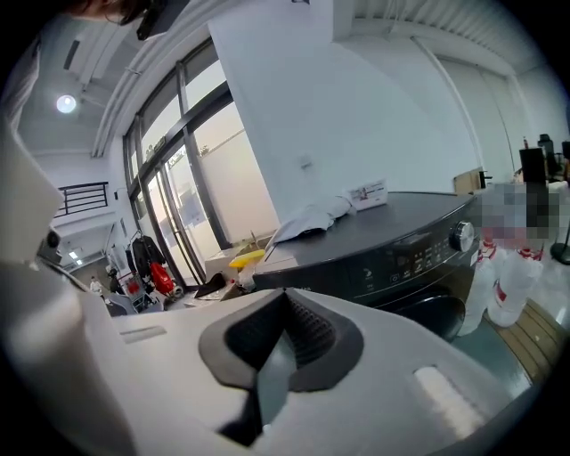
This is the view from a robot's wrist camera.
Q1. Is the spot at pixel (370,148) at a shallower depth than the dark front-loading washing machine near (409,249)?
A1. No

Q2. Judging by depth only, is the spot at pixel (238,231) nearer to the viewer than the spot at pixel (331,273)?
A2. No

Q3. Need to know the nearer one: the spot at pixel (186,200) or the spot at pixel (394,266).
A3. spot at pixel (394,266)

Q4. Does the spot at pixel (222,232) lie beyond 75 cm of the camera?
A4. Yes

Q5. Measure how far the spot at pixel (331,273) and the dark front-loading washing machine near (409,249) are from each other. I need it in centimeters. No need to be exact. Digits only.
A5. 15

Q6. Range to the spot at pixel (342,207) in centimeters? No need to be exact. Digits only.
A6. 47

